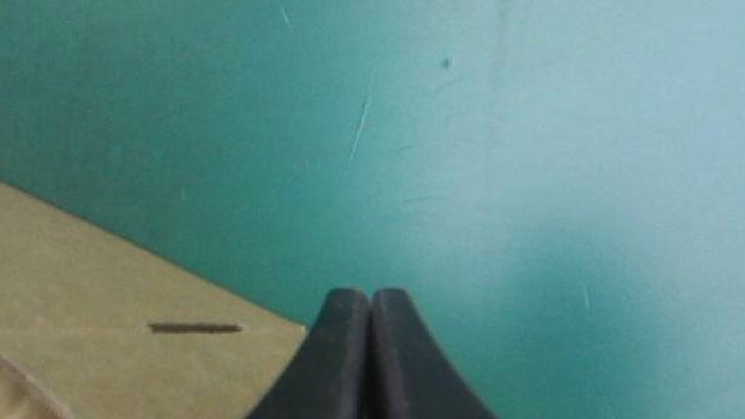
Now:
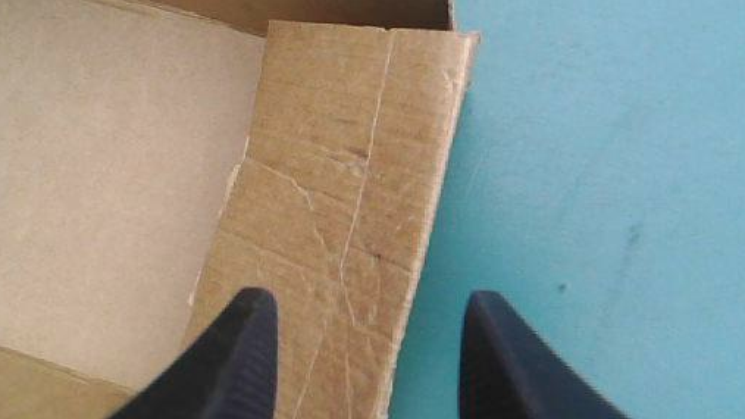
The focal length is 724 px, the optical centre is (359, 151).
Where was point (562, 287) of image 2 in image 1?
[446, 63]
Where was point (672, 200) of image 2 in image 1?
out of view
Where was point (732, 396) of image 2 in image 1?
[648, 116]
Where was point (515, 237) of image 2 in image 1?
[389, 29]
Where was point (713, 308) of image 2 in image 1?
[604, 32]
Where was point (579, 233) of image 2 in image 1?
[450, 3]
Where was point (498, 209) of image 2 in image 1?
[367, 7]
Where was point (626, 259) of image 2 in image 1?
[503, 13]
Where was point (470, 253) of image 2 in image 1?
[350, 60]
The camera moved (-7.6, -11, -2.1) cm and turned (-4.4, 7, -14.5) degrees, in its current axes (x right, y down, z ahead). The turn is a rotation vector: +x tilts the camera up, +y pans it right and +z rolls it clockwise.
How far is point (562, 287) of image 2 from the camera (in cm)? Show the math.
In image 1: (446, 63)
Lens distortion: small
With the camera's turn undone = (446, 63) rotated by (4.4, -7, 14.5) degrees = (385, 21)
Parallax in y = 21 - 287 = -266 px
Pixels from centre = 21 - 151 = -130 px
Depth = (focal length · move down - pixels from centre · move ahead) / parallax = (724 · (-11) - (-130) · (-2.1)) / (-266) = (-7964 - 273) / (-266) = -8237 / (-266) = 31.0 cm
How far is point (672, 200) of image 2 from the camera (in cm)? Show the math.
In image 1: out of view, so can't triangulate
Depth ≈ 30.7 cm
